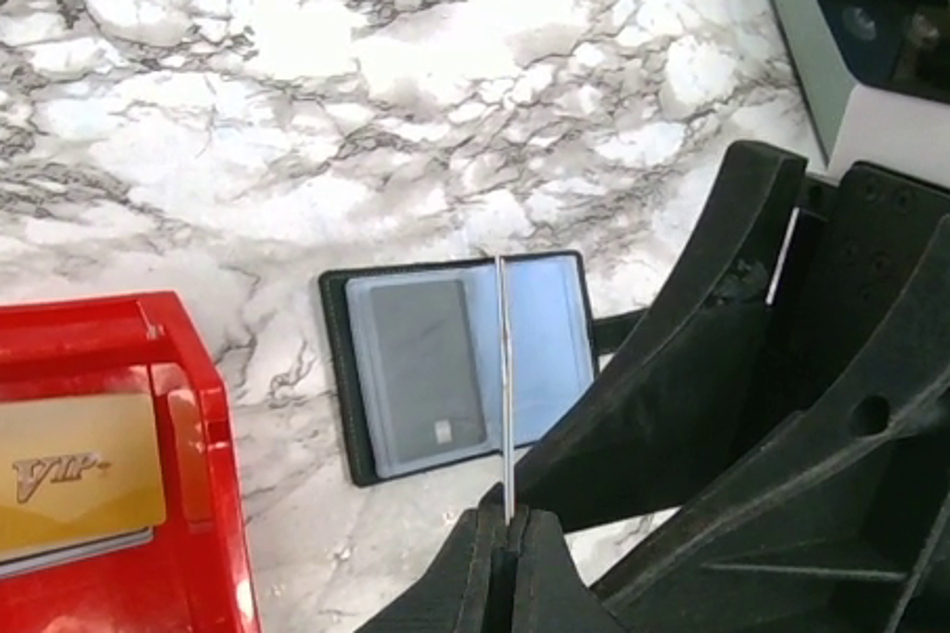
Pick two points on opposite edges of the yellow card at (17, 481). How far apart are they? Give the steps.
Real size ≈ 5.5 cm
Opposite edges: (10, 404), (24, 550)
Size in the image = sqrt((24 - 10)^2 + (550 - 404)^2) = 147 px
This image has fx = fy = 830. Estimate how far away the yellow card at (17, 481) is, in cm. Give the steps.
Distance = focal length * real size / size in the image = 830 * 5.5 / 147 = 31.1 cm
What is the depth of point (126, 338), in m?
0.306
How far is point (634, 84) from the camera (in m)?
0.503
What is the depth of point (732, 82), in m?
0.552
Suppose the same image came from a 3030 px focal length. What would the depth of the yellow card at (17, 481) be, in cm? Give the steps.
Distance = focal length * real size / size in the image = 3030 * 5.5 / 147 = 113.4 cm
